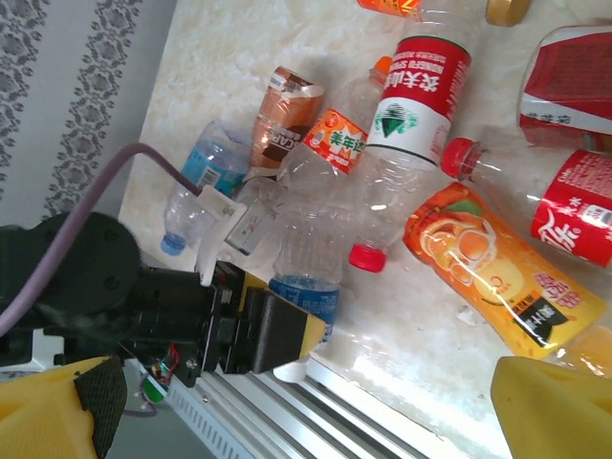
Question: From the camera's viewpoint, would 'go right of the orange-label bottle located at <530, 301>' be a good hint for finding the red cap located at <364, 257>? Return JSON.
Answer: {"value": "no"}

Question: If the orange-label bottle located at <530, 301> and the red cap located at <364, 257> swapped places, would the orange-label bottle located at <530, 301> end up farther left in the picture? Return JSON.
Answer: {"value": "yes"}

